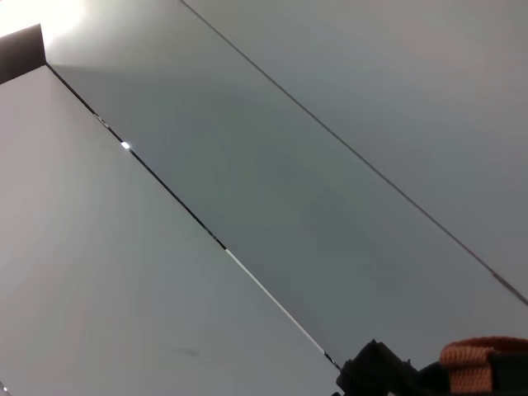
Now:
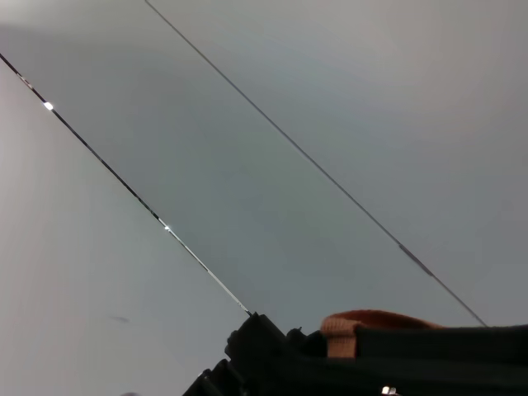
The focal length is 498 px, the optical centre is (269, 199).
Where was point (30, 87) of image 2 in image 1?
[107, 126]
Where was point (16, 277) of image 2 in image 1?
[93, 310]
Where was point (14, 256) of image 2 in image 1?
[91, 288]
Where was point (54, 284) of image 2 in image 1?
[128, 316]
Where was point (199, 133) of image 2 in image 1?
[271, 162]
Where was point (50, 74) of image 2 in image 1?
[126, 113]
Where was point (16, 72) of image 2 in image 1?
[93, 112]
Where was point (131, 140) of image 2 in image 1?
[202, 173]
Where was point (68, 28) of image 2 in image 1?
[144, 67]
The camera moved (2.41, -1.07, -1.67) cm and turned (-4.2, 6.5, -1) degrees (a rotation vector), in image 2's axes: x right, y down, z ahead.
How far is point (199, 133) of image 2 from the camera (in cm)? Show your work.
Same point in image 1: (271, 162)
Lens distortion: small
With the camera's turn undone = (271, 162) rotated by (4.2, -6.5, 1) degrees = (215, 124)
Shift in x = 215 − 199 = 16 px
Pixels from centre = 215 − 269 = -54 px
Depth = (focal length × move right − pixels from centre × move ahead) ÷ shift = (498 × 2.41 − (-54) × (-1.67)) ÷ 16 = (1200.18 − 90.18) ÷ 16 = 1110 ÷ 16 = 69.4 cm
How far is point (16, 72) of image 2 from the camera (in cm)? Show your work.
Same point in image 1: (93, 112)
Lens distortion: small
With the camera's turn undone = (93, 112) rotated by (4.2, -6.5, 1) degrees = (25, 65)
Shift in x = 25 − 16 = 9 px, too small to triangulate
Depth by eye ≈ 98.3 cm
